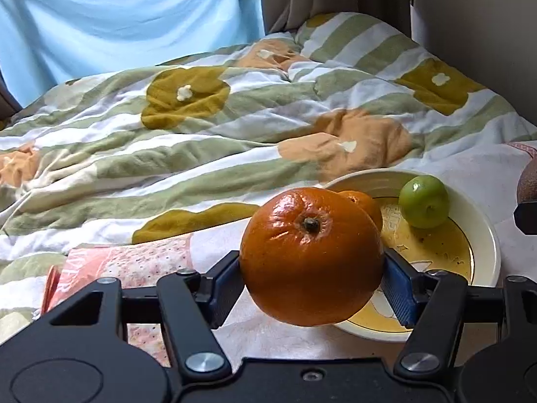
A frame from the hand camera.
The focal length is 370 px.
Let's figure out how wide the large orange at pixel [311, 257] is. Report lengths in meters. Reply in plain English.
Around 0.052 m, I'd say.
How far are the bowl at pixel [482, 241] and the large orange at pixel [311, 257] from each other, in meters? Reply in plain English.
roughly 0.265 m
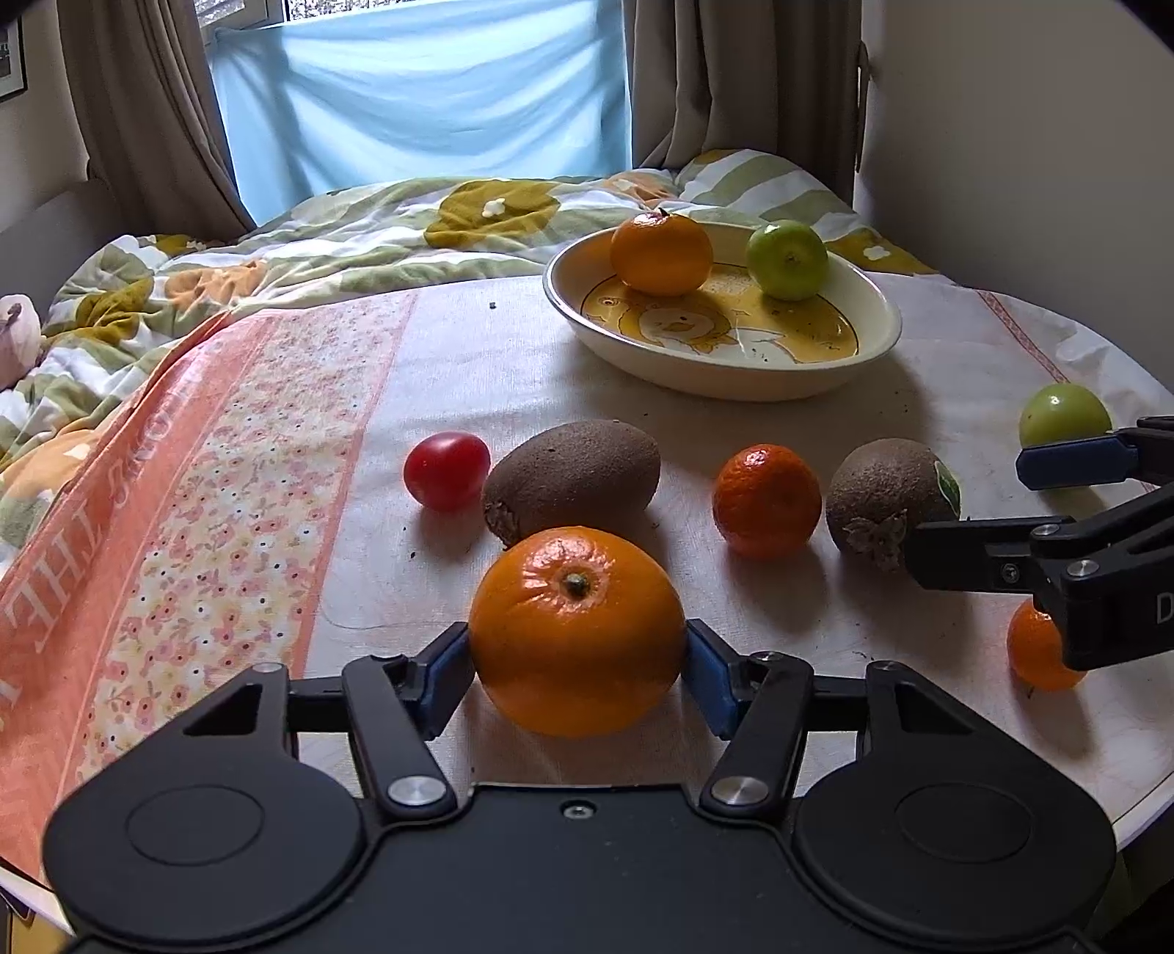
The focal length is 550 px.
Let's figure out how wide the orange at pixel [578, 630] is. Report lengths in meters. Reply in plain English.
Around 0.052 m, I'd say.
